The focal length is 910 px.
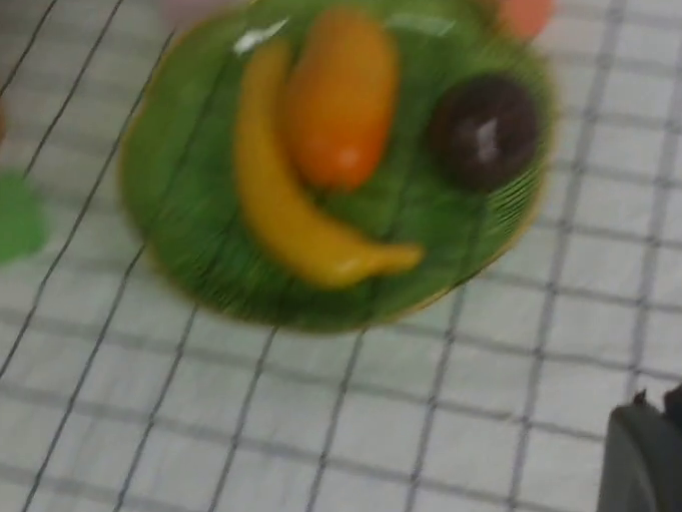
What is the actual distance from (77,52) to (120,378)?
244 millimetres

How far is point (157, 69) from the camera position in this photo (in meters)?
0.600

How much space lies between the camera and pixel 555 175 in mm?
547

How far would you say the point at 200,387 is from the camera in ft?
1.622

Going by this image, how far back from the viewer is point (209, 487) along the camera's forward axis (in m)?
0.468

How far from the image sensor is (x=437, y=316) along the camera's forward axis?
1.672 ft

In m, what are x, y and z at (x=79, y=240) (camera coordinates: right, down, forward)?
(-0.158, -0.009, 0.542)

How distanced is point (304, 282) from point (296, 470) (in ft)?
0.343

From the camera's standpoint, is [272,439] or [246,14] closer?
[272,439]

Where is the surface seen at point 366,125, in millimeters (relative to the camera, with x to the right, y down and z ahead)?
(14, -73, 505)

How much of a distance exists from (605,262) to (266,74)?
22.6cm

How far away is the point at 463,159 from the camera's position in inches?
20.04

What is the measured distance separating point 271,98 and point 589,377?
23.8cm

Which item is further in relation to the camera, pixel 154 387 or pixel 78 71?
pixel 78 71

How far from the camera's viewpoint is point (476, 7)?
22.24 inches

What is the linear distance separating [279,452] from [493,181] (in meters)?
0.191

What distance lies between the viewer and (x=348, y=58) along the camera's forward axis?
517 millimetres

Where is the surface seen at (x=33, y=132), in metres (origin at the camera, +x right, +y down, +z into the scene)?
(-0.201, -0.081, 0.583)

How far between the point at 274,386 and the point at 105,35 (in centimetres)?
28.6

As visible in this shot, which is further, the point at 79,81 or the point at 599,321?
the point at 79,81

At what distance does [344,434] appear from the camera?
479 mm
